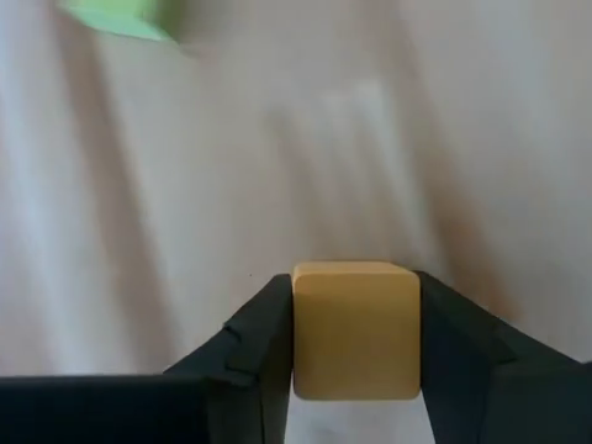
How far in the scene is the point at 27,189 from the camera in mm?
145

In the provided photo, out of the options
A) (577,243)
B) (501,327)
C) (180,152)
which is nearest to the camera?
(501,327)

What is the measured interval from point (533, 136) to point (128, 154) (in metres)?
0.130

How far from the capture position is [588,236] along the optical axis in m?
0.113

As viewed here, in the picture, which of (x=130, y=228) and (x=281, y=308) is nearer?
(x=281, y=308)

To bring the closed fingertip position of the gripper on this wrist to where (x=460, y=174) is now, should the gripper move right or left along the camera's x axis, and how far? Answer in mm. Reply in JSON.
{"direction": "right", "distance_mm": 35}

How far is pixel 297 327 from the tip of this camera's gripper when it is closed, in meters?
0.023

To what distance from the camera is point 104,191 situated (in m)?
0.140

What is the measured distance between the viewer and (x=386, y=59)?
125 millimetres

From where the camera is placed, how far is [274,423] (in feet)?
0.257

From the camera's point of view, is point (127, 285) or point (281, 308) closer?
point (281, 308)

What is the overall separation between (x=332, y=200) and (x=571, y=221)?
7.1 centimetres

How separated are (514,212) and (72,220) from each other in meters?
0.145

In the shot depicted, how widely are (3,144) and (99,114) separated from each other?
0.127 feet

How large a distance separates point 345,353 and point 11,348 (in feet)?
0.405

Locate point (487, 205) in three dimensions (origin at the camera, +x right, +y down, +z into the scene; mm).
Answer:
(58, -5, 118)

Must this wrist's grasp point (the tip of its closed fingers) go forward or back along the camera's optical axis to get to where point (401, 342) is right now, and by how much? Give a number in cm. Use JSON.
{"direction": "back", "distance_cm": 1.9}

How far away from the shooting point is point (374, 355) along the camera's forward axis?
0.091 metres

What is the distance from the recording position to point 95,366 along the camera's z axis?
0.451 feet

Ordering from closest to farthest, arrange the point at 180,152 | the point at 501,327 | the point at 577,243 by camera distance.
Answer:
the point at 501,327 < the point at 577,243 < the point at 180,152

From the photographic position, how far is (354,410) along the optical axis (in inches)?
4.81

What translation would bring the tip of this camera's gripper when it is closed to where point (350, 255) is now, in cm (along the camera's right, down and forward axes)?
(0.2, -0.9, 1.6)

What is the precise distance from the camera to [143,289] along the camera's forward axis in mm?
136

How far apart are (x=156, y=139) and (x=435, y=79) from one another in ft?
0.306

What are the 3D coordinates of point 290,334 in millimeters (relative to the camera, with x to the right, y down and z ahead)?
(-1, 26, 90)

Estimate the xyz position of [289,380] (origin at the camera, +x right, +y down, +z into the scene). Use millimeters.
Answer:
(-1, 36, 91)

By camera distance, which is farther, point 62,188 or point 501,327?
point 62,188
